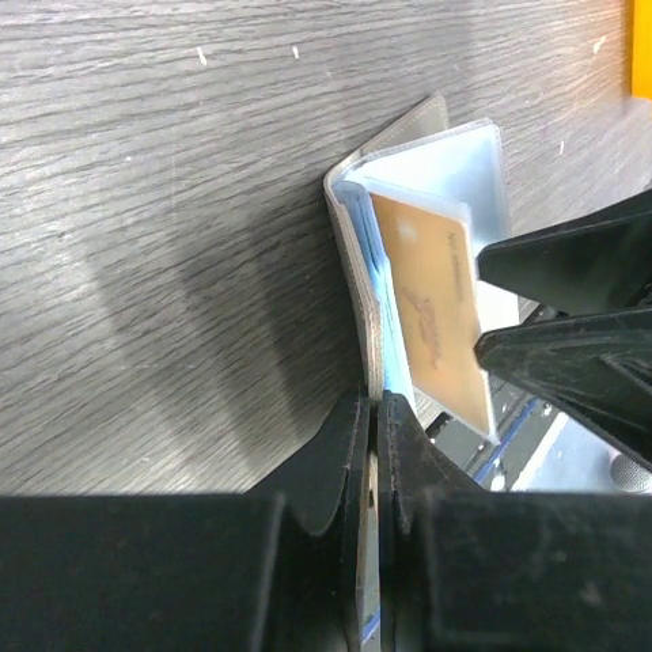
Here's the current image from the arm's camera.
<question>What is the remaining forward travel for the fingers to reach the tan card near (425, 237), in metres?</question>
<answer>0.053</answer>
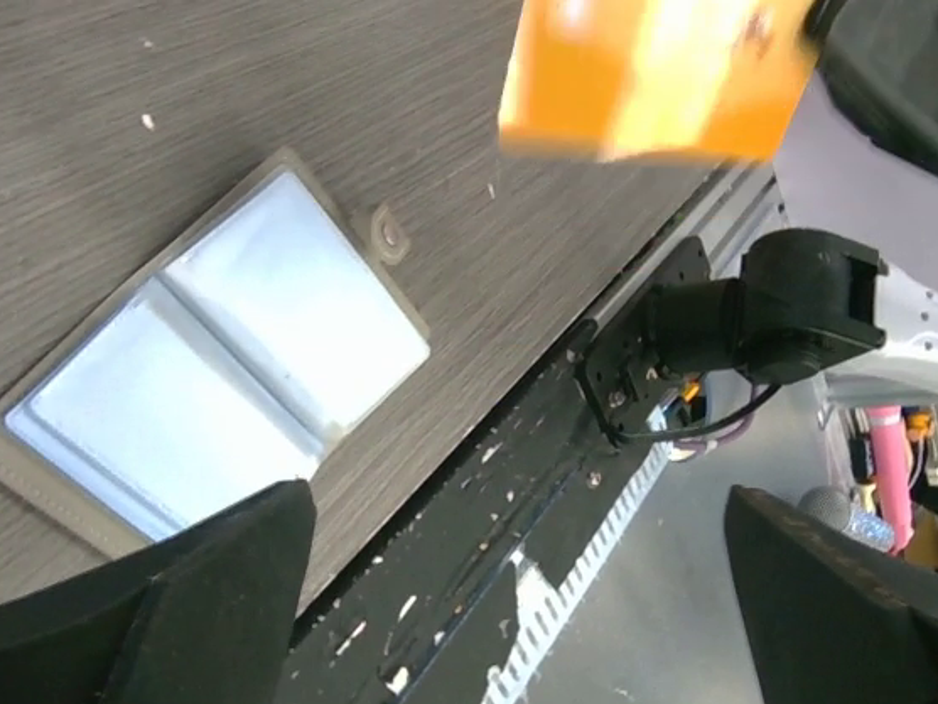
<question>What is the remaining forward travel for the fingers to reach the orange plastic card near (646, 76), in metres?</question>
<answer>0.062</answer>
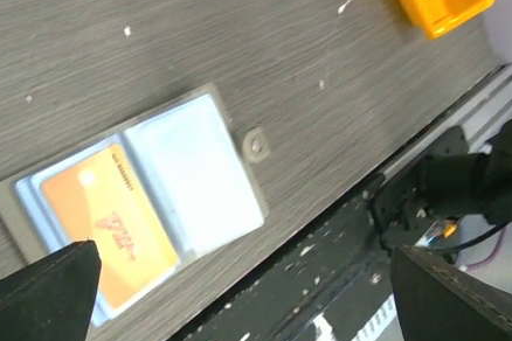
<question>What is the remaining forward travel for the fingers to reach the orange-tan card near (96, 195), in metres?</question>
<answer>0.105</answer>
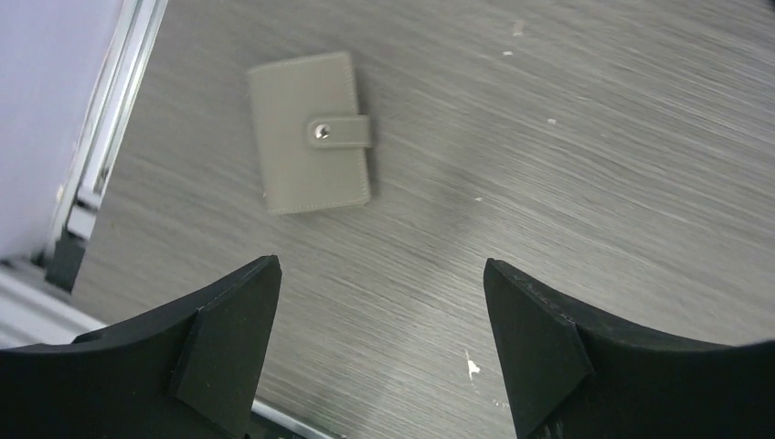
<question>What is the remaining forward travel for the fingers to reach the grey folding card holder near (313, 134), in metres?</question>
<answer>0.138</answer>
